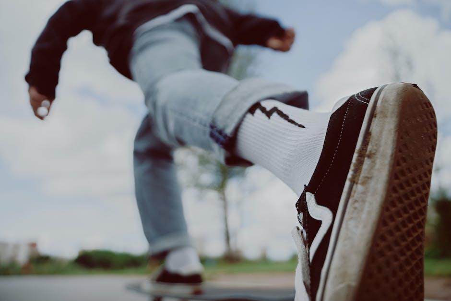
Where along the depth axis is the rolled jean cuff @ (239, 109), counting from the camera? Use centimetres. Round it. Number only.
86

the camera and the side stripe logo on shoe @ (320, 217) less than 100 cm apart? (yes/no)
Yes.

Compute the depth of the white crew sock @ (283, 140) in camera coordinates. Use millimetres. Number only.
826

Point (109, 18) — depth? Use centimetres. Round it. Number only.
116

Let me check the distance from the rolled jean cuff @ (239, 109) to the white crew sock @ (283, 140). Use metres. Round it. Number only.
0.09

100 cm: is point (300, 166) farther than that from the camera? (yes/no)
No.

